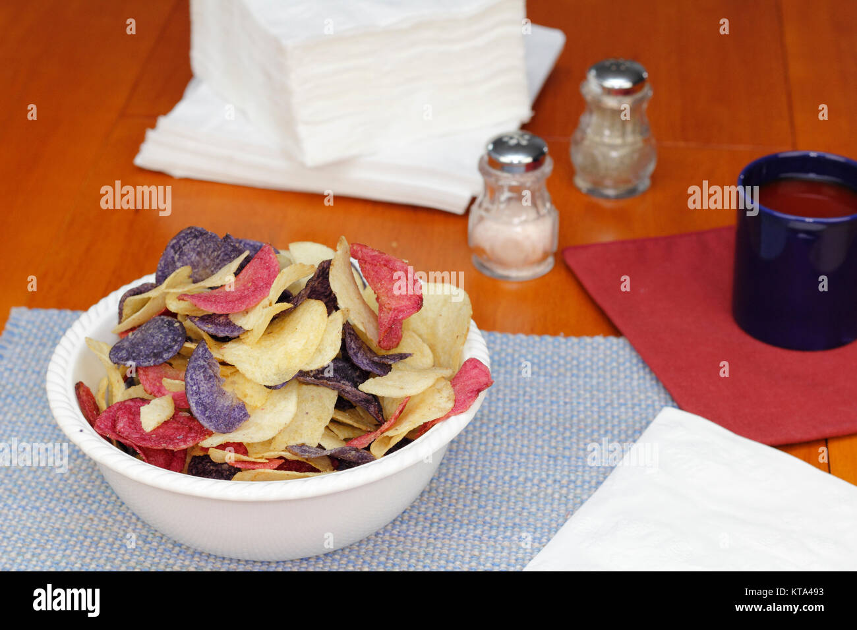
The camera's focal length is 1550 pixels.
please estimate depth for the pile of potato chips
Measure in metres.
0.699 m
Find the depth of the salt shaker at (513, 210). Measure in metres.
0.958 m
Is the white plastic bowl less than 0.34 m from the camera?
no
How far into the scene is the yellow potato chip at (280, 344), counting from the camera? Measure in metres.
0.703 m
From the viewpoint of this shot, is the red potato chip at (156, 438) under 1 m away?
yes
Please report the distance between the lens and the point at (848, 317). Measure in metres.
0.859 m
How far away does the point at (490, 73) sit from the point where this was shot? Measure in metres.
1.050 m
